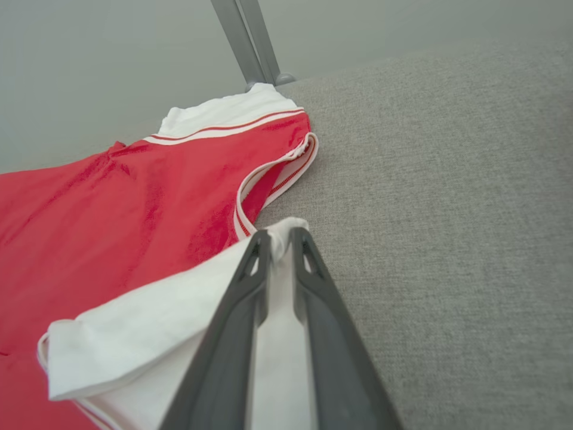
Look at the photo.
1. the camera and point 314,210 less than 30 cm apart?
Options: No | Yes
Yes
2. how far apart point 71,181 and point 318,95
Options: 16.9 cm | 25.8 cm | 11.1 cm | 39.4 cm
25.8 cm
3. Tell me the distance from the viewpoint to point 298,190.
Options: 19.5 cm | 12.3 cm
19.5 cm
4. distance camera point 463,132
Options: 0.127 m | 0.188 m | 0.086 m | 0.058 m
0.188 m
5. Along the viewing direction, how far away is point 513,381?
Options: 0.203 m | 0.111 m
0.111 m
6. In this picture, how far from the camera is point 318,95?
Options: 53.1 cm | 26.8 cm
26.8 cm
